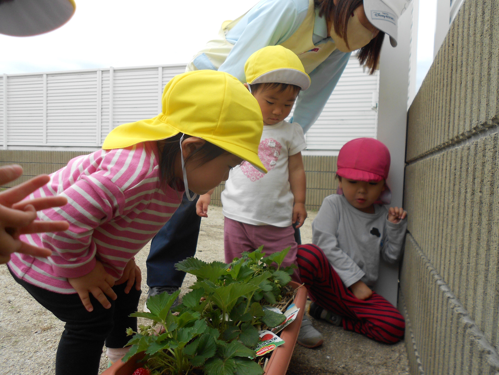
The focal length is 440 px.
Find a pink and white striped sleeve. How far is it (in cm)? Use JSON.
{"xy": [82, 222], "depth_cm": 76.5}
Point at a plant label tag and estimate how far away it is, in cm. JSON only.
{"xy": [289, 318], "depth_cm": 92.6}
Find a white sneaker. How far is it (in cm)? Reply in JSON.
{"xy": [159, 291], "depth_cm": 130.1}
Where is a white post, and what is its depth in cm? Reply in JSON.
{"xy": [394, 129], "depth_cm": 147.6}
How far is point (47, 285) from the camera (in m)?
0.821
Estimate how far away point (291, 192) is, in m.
1.400
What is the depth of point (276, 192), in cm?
132.0
